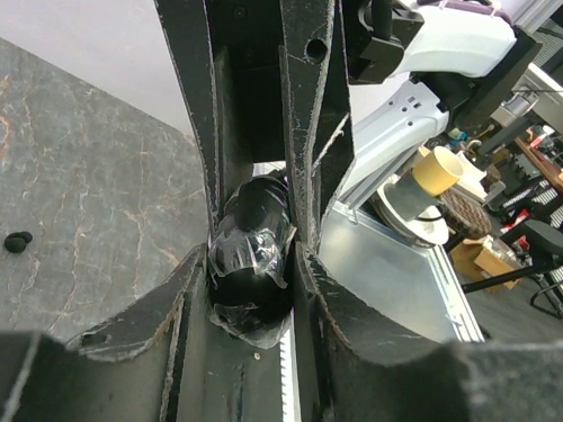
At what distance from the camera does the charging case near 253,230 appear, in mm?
Approximately 133mm

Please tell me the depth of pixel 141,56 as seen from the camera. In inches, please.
Approximately 27.6in

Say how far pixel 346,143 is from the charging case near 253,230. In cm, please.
Approximately 8.4cm

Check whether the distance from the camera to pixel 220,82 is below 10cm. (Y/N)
N

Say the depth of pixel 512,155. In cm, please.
Approximately 416.8cm

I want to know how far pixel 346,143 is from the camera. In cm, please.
Approximately 20.0cm

